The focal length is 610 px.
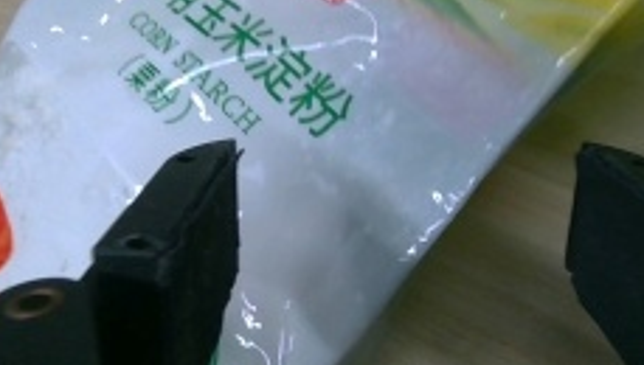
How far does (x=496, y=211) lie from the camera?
0.139m

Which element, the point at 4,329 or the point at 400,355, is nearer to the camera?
the point at 4,329

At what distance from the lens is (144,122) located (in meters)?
0.118

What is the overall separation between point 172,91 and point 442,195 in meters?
0.059

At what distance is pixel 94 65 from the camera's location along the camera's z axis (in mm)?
141

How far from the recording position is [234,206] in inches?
3.36

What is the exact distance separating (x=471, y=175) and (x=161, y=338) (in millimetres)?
46

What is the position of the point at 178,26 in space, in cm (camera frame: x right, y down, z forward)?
(-3.2, -3.6, 13.8)

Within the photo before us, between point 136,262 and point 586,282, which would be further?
point 586,282

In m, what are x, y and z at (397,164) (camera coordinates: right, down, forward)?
(0.011, -0.003, 0.089)

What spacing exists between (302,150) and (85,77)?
7.2cm

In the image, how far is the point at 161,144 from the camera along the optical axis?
0.373ft

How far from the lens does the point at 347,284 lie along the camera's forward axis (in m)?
0.091

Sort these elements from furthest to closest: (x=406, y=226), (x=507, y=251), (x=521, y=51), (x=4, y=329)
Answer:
(x=507, y=251) > (x=521, y=51) > (x=406, y=226) > (x=4, y=329)

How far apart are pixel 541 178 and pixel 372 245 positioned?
2.50 inches

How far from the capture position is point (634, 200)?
8.0cm

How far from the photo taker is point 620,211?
3.28 inches

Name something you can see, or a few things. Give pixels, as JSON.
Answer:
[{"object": "bag", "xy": [313, 82]}]
